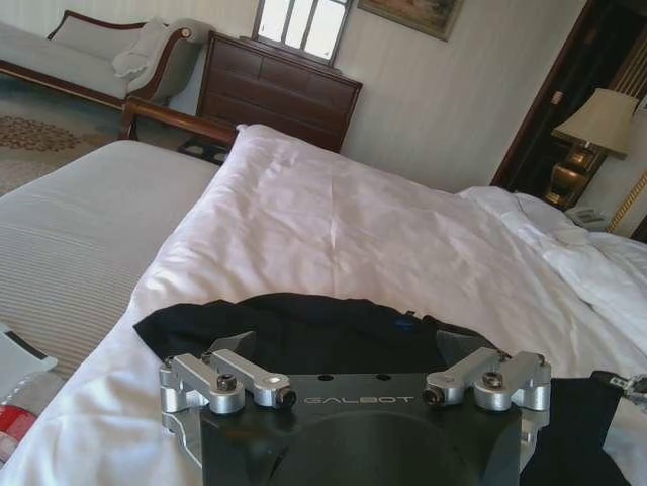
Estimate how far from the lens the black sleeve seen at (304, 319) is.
approx. 2.0ft
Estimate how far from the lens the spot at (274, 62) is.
approx. 9.6ft
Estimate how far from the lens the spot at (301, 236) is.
approx. 2.9ft
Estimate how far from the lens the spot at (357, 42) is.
approx. 10.9ft
